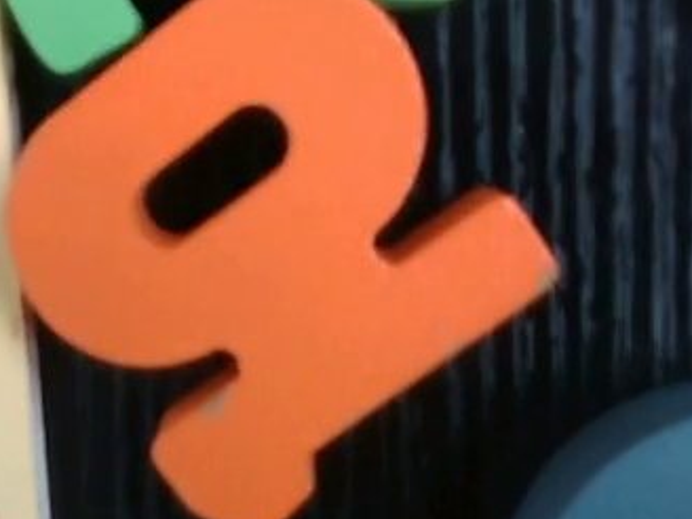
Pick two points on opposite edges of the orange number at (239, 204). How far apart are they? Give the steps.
Physical span ≈ 3.6 cm
Edge pixels: (120, 60), (397, 395)
Span in the image = sqrt((397 - 120)^2 + (395 - 60)^2) = 435 px
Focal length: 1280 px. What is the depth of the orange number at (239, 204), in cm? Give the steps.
Distance from the camera = focal length * physical span / span in the image = 1280 * 3.6 / 435 = 10.6 cm
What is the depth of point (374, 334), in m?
0.11
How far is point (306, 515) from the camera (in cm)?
12.0
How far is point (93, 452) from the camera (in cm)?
12.0
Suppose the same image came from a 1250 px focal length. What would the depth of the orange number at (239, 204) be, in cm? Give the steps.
Distance from the camera = focal length * physical span / span in the image = 1250 * 3.6 / 435 = 10.3 cm
